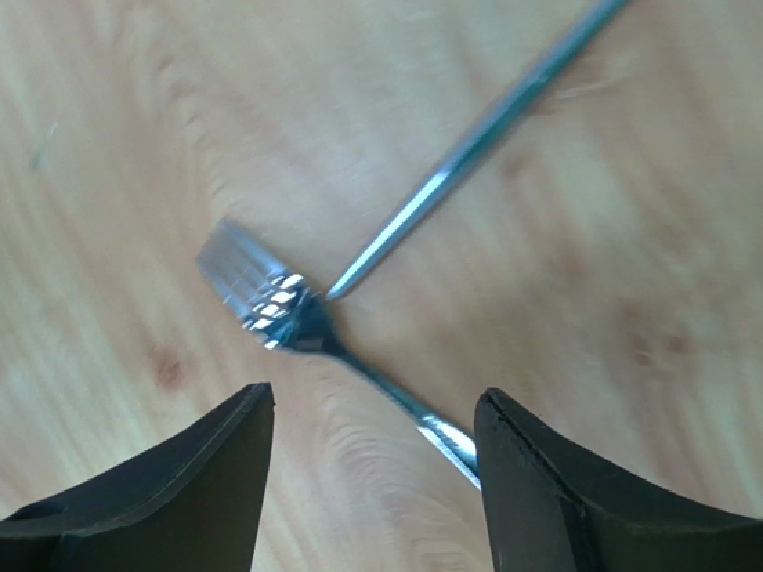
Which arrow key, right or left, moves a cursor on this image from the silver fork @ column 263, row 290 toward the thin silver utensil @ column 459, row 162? right
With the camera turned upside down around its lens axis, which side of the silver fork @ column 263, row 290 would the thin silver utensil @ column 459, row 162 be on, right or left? left
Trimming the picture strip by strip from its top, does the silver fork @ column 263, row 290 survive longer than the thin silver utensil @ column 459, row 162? yes
